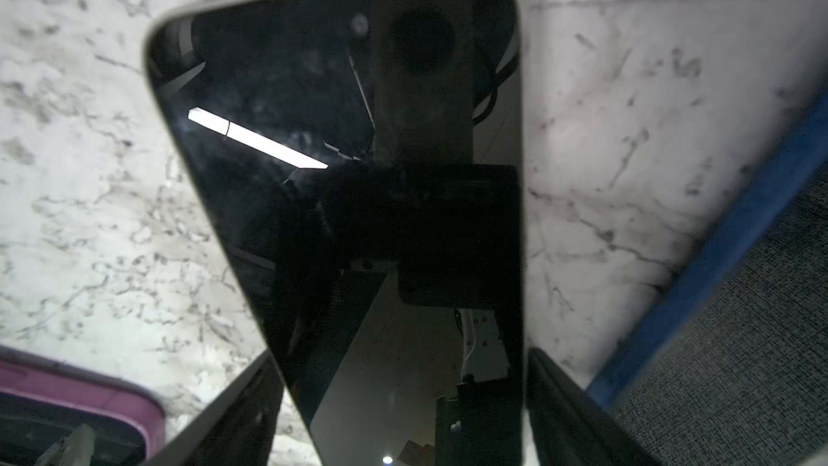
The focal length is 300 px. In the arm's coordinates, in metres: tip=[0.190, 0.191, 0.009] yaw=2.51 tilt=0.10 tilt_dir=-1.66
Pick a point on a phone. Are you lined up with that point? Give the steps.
Phone: at (340, 99)
Where the gripper would land: (401, 361)
Error right in the image ≈ -0.014 m
Error up in the image ≈ 0.075 m
Image right, in the arm's axes = (cos(yaw), sin(yaw)) = (cos(2.51), sin(2.51)) = (-0.807, 0.590)
Image up, in the arm's axes = (-sin(yaw), cos(yaw)) = (-0.590, -0.807)
Move = error right × image right + error up × image up = -0.014 × (-0.807, 0.590) + 0.075 × (-0.590, -0.807) = (-0.033, -0.069) m
Target = tip + move = (0.190, 0.191) + (-0.033, -0.069) = (0.157, 0.122) m
Length of the move = √((-0.033)² + (-0.069)²) = 0.076 m
Lined up (within 0.02 m)? 0.076 ≥ 0.02, so no
